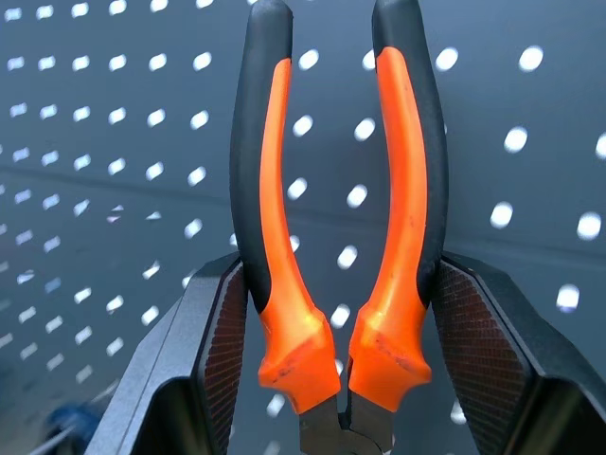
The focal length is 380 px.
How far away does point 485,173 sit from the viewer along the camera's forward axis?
12.6 centimetres

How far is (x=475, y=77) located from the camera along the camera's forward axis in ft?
0.41

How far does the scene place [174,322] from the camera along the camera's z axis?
68 mm

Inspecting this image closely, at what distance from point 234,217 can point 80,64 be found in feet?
0.51

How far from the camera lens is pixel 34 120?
195 millimetres

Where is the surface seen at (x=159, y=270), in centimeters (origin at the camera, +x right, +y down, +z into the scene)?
(-6.3, 2.0, 16.9)

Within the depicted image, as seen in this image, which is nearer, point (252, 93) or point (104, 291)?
point (252, 93)

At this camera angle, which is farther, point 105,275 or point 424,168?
point 105,275

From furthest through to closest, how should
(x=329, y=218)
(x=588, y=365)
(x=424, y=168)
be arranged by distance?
(x=329, y=218) → (x=424, y=168) → (x=588, y=365)

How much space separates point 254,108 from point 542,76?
0.321 ft

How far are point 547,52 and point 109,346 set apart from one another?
0.22 metres

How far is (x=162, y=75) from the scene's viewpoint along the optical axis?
16.7 centimetres

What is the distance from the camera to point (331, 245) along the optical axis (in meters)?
0.15

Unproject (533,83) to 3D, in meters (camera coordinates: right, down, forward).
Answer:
(0.077, -0.047, 0.120)

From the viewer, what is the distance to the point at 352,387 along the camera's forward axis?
0.08 m

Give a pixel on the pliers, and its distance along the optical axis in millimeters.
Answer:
(403, 209), 84 millimeters

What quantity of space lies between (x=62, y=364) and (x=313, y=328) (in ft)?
0.58

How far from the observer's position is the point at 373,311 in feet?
0.27
